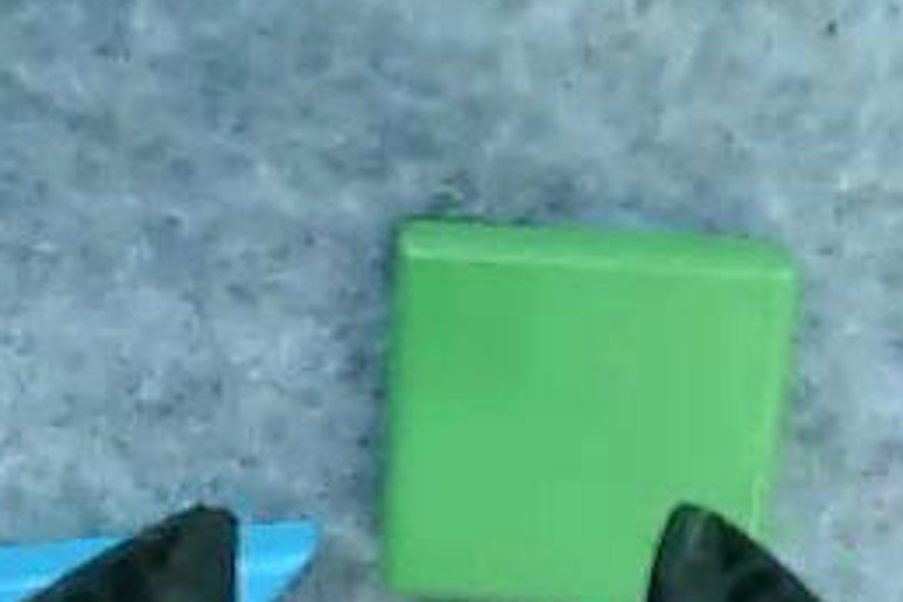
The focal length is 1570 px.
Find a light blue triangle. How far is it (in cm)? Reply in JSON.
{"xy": [267, 572], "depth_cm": 15.6}
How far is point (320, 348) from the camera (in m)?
0.152
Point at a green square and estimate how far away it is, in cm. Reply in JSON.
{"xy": [586, 383], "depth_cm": 14.1}
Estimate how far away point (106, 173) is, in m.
0.148
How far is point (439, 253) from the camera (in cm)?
13.8
